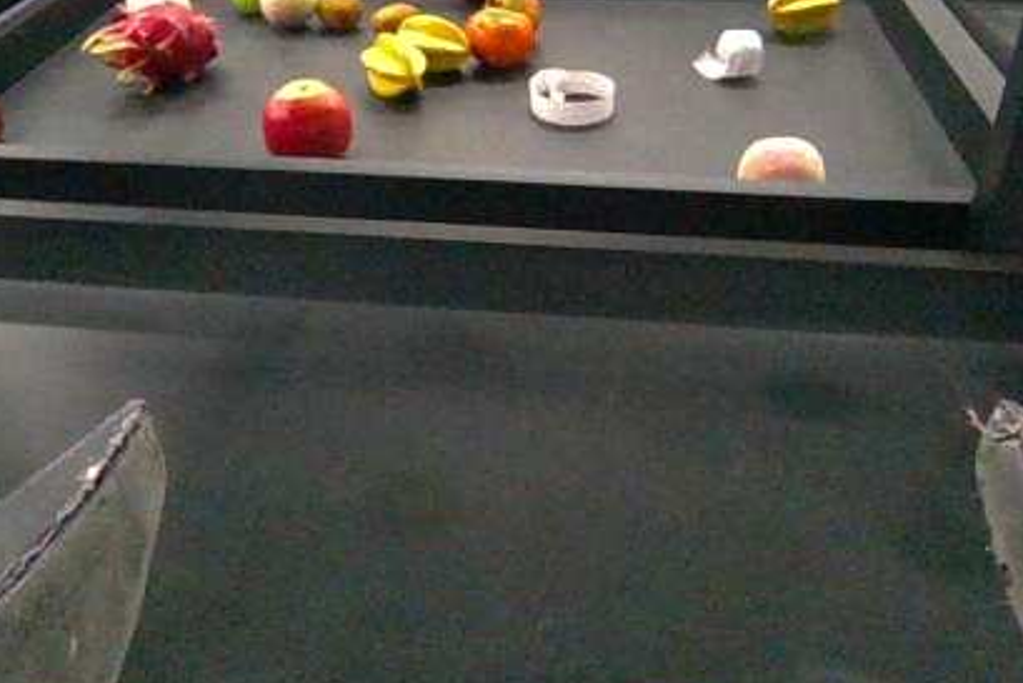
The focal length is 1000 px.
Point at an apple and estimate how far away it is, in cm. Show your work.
Position in the image: (306, 121)
Endpoints: (263, 117), (351, 117)
Apparent size = 351 - 263 = 88 px
True size ~ 9.1 cm
Depth = focal length * true size / apparent size = 1000 * 9.1 / 88 = 103.4 cm
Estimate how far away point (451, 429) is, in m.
0.70
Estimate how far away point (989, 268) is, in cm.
74.6
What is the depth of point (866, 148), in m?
1.06
